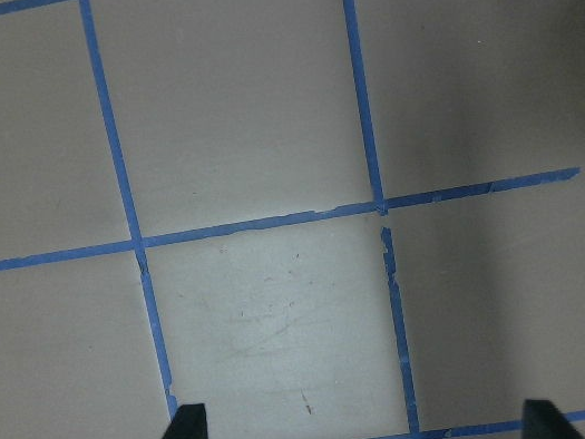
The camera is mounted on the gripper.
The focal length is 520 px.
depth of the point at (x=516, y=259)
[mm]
479

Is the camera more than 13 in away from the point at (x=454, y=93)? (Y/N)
Y.

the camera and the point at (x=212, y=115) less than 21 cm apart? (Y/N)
N.

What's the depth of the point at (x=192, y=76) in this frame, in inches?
19.2

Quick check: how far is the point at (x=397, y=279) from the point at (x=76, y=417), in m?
0.365

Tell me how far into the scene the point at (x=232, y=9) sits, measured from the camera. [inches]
18.7

